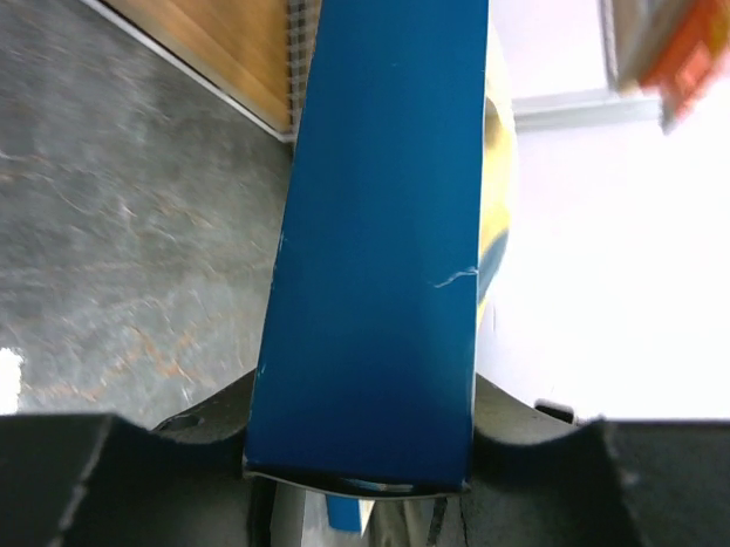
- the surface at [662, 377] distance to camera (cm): 76.0
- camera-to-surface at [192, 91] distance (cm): 26.6
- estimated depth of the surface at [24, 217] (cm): 16.6
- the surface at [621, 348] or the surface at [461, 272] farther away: surface at [621, 348]
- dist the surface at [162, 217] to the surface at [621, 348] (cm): 78.9
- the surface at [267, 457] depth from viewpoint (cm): 6.7
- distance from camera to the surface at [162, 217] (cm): 23.7
